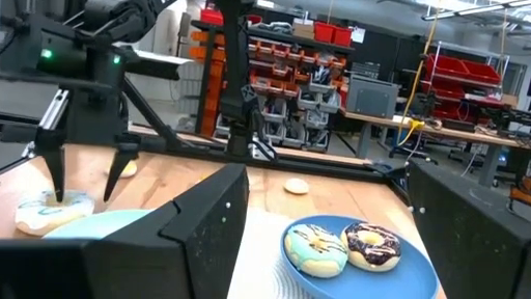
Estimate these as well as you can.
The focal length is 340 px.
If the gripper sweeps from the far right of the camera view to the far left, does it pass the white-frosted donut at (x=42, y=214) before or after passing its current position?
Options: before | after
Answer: after
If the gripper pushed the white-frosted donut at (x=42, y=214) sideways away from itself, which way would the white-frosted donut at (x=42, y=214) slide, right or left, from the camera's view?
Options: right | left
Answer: left
